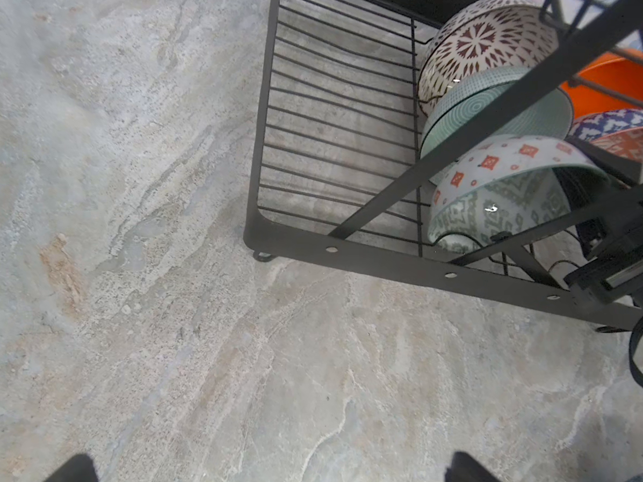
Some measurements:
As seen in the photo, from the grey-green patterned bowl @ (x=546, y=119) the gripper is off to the left.
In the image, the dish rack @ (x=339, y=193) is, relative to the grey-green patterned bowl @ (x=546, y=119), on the left.
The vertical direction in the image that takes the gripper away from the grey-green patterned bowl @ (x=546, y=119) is down.
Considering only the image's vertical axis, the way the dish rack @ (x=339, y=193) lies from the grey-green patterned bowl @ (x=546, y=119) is down.
